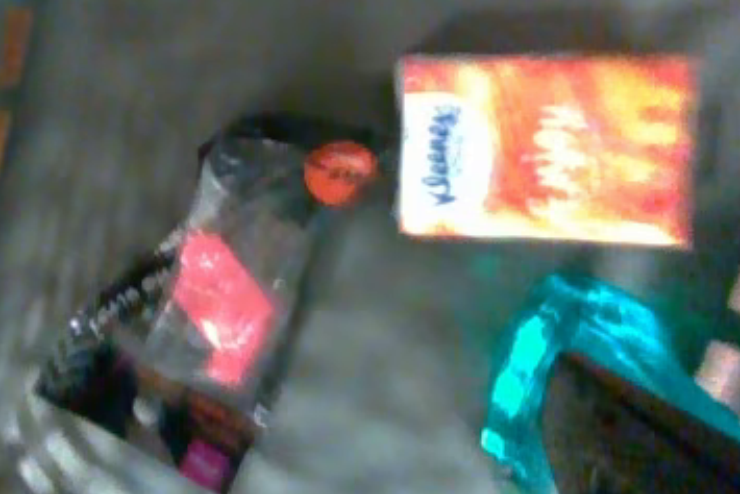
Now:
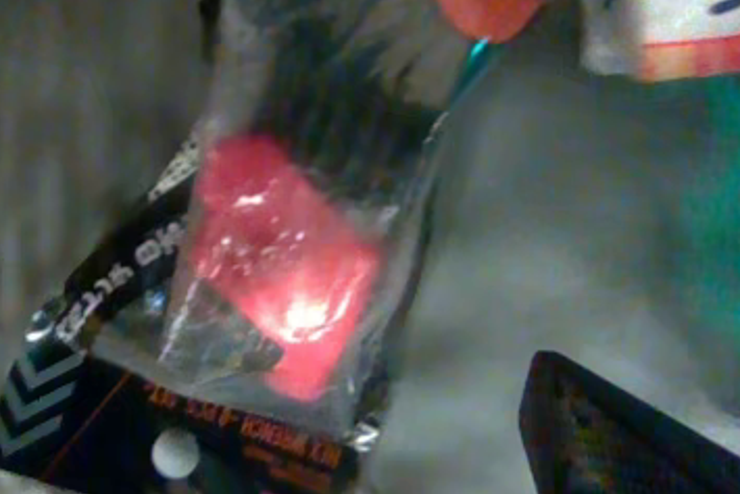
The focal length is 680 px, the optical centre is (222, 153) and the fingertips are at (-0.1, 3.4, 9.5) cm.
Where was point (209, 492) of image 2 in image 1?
[164, 434]
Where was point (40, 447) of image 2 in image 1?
[70, 390]
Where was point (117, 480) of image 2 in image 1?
[111, 418]
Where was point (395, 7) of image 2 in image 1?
[285, 179]
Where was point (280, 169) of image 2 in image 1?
[224, 251]
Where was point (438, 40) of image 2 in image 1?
[305, 199]
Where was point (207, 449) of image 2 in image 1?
[166, 407]
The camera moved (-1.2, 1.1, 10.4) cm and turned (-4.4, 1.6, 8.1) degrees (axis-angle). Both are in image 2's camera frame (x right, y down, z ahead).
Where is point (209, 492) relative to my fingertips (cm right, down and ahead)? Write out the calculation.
Match in image 1: (164, 434)
Lens distortion: small
Corrected for the turn = (164, 434) rotated by (4.4, -1.6, -8.1) degrees = (182, 382)
Shift in y = 382 − 492 = -110 px
Pixels from centre = 382 − 153 = 229 px
Depth = (focal length × move down − pixels from centre × move ahead) / shift = (680 × 1.1 − 229 × 10.4) / (-110) = (748 − 2381.6) / (-110) = -1633.6 / (-110) = 14.9 cm
Right of the camera = (x − centre x) × depth / focal length = (209 − 222) × 14.9 / 680 = -0.3 cm
Down from the camera = (y − centre y) × depth / focal length = (492 − 153) × 14.9 / 680 = 7.4 cm
Offset = (right, down, depth) − fingertips = (-0.3, 7.4, 14.9) − (-0.1, 3.4, 9.5) = (-0.2, 4.0, 5.4) cm
Would closing now pinch that exact spot? no
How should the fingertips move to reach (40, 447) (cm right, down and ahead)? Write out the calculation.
Match in image 1: (70, 390)
Lens distortion: small
Corrected for the turn = (70, 390) rotated by (4.4, -1.6, -8.1) degrees = (85, 354)
Shift in y = 354 − 447 = -93 px
Pixels from centre = 354 − 153 = 201 px
Depth = (focal length × move down − pixels from centre × move ahead) / shift = (680 × 1.1 − 201 × 10.4) / (-93) = (748 − 2090.4) / (-93) = -1342.4 / (-93) = 14.4 cm
Right of the camera = (x − centre x) × depth / focal length = (40 − 222) × 14.4 / 680 = -3.9 cm
Down from the camera = (y − centre y) × depth / focal length = (447 − 153) × 14.4 / 680 = 6.2 cm
Offset = (right, down, depth) − fingertips = (-3.9, 6.2, 14.4) − (-0.1, 3.4, 9.5) = (-3.8, 2.8, 4.9) cm
Would closing now pinch that exact spot? no
